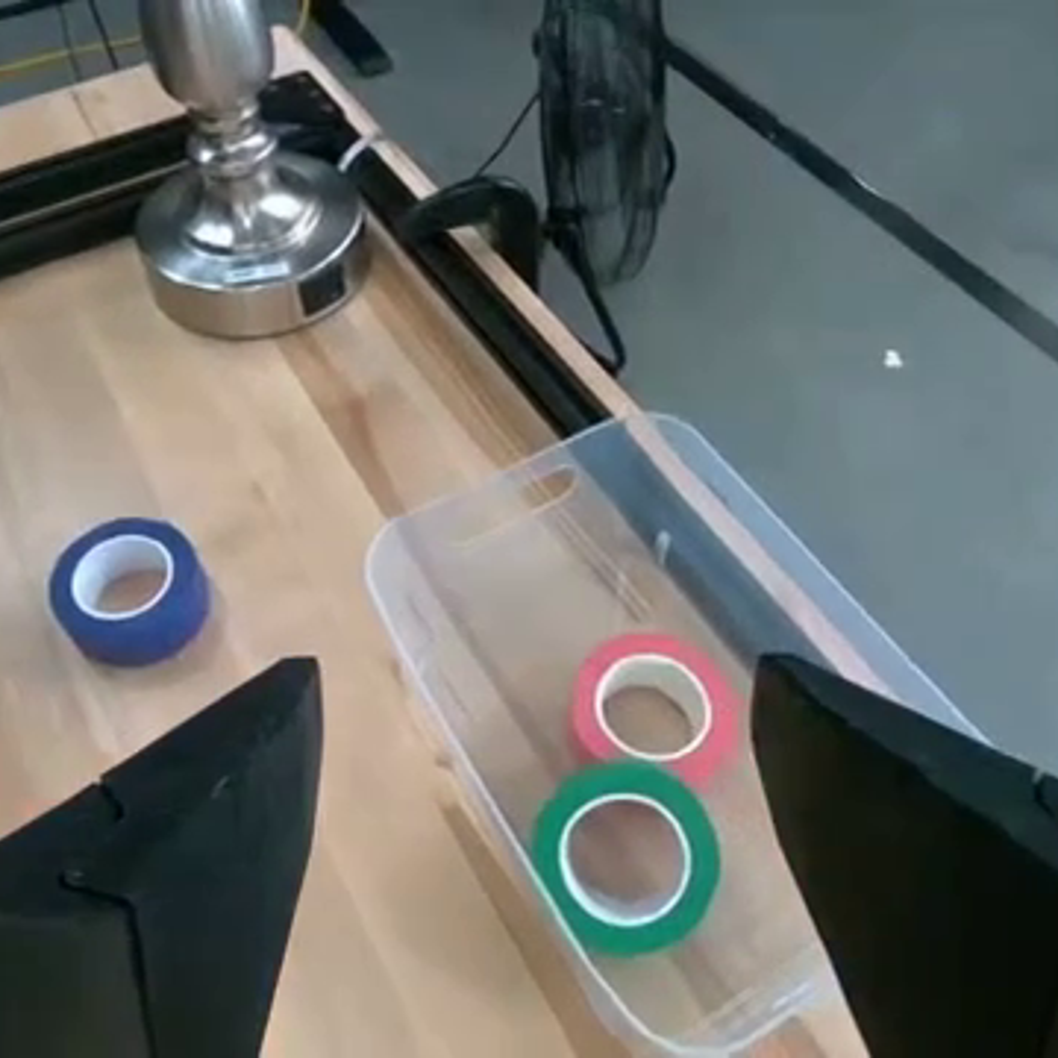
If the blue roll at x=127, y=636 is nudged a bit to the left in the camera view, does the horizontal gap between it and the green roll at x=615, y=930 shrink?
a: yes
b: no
b: no
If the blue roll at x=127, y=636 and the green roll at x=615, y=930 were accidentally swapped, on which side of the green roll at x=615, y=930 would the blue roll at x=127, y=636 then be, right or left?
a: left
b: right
b: right
